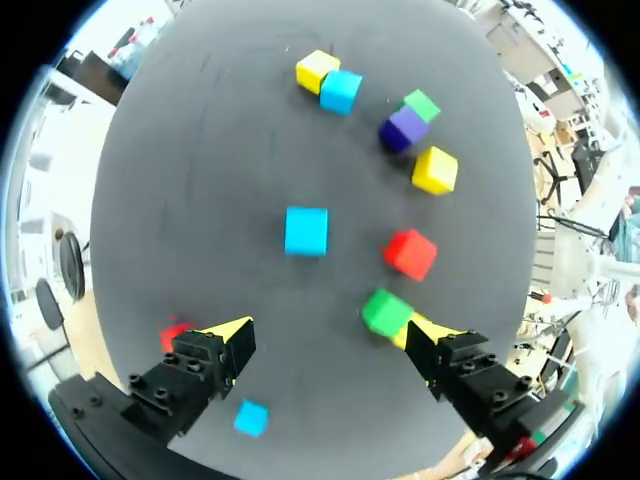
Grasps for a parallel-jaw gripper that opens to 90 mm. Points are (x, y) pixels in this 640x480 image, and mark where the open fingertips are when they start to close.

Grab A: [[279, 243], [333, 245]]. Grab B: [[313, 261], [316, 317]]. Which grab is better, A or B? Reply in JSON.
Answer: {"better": "A", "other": "misses"}

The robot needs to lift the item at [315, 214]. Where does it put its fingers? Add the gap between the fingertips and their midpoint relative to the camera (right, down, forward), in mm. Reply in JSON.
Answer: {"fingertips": [[275, 231], [337, 231]], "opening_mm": 52, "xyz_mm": [-19, -11, 174]}

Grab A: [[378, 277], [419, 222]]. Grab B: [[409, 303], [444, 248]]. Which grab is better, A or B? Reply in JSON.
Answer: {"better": "A", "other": "misses"}

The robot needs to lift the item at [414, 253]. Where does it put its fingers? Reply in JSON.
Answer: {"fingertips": [[365, 235], [438, 265]]}

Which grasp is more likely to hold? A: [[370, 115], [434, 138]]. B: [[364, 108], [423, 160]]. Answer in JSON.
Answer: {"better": "A", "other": "blocked"}

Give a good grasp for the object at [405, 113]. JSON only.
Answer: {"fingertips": [[383, 107], [427, 142]]}

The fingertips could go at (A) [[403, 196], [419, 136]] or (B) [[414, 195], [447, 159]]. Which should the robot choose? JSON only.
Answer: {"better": "B", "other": "blocked"}

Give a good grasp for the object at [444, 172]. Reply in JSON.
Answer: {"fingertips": [[424, 206], [438, 147]]}

